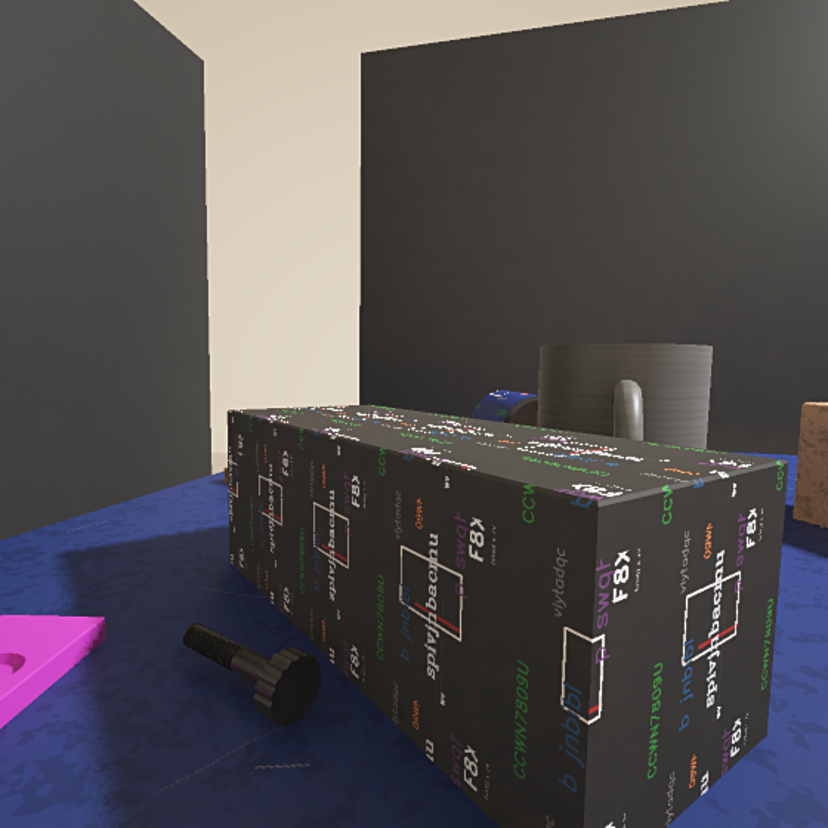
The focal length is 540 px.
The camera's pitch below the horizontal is 5°.
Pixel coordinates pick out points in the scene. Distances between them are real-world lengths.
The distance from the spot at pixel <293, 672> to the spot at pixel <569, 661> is 8.5 centimeters.
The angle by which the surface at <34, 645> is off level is 0°.
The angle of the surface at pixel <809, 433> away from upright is 0°.
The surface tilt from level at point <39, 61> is 90°.
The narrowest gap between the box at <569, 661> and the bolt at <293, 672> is 1.3 centimeters.
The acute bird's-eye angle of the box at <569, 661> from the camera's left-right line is 54°.
